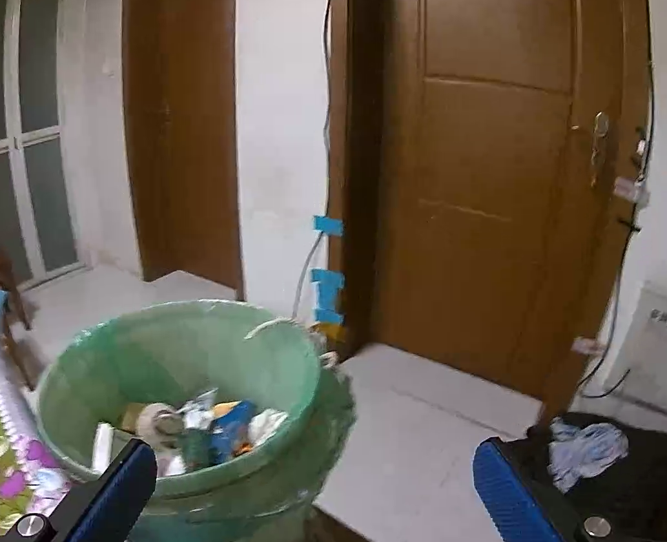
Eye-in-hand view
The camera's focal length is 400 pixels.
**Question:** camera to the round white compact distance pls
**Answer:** not in this picture

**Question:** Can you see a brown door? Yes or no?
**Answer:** yes

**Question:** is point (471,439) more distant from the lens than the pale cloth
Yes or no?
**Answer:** yes

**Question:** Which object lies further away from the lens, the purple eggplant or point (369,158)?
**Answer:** not visible

